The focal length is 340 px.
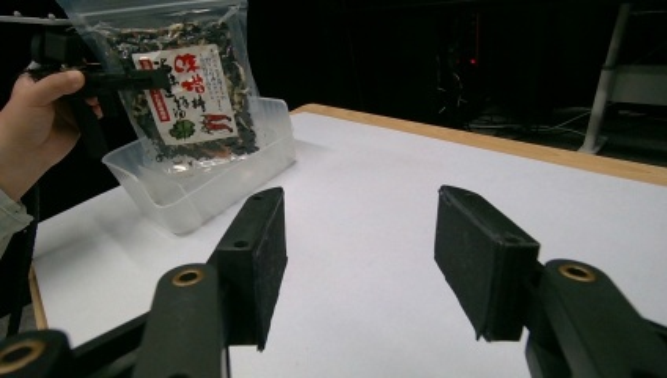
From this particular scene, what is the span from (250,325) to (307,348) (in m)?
0.214

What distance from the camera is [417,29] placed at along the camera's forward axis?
1.545 m

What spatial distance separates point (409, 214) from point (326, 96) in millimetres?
1351

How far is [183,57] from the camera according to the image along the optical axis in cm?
41.2

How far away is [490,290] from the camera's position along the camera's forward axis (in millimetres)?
73

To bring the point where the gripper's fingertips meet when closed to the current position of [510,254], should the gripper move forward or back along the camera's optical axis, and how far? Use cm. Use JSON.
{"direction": "back", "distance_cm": 4.4}

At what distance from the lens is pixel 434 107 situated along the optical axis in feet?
5.588

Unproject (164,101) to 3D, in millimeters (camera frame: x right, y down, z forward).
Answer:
(-211, -109, 426)

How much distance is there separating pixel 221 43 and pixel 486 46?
187.5 centimetres

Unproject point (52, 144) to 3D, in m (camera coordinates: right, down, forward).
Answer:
(-0.331, -0.053, 0.401)

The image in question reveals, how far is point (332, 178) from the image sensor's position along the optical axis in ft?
1.537

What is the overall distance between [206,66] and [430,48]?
1.384 m

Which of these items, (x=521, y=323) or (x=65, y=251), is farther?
(x=65, y=251)

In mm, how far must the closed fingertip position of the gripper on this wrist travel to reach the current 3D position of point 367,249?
239

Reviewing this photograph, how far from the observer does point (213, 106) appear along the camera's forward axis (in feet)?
1.448

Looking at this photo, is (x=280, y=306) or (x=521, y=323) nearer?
(x=521, y=323)

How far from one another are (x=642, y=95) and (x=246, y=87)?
5.263 feet

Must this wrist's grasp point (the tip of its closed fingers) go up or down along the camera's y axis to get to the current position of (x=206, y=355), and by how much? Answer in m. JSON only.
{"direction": "down", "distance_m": 0.017}

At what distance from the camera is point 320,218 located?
0.399 meters

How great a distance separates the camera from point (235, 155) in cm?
47.7

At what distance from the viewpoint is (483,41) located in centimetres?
189.7

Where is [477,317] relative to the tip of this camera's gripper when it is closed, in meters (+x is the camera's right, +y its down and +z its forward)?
(0.024, 0.023, -0.034)

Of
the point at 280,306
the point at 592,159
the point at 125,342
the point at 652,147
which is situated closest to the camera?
the point at 125,342

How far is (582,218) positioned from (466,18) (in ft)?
5.963

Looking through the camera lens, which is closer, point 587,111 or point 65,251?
point 65,251

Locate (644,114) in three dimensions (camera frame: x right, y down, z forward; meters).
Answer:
(1.527, -0.365, 1.667)

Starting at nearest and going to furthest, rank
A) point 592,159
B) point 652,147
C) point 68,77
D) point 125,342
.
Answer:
point 125,342 < point 68,77 < point 592,159 < point 652,147
